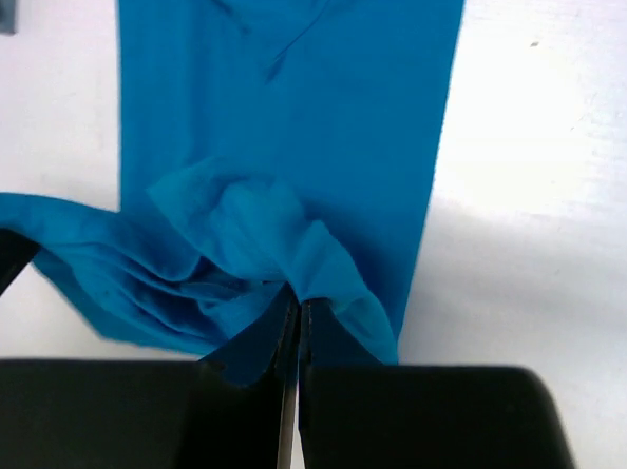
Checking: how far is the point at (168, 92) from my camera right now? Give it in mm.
about 284 millimetres

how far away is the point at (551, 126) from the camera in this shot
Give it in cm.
about 22.0 centimetres

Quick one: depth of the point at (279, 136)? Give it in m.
about 0.263 metres

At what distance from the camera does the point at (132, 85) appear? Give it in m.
about 0.294 metres

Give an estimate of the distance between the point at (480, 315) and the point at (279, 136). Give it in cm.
about 16.5 centimetres

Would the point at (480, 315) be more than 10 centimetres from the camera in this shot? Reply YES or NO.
YES

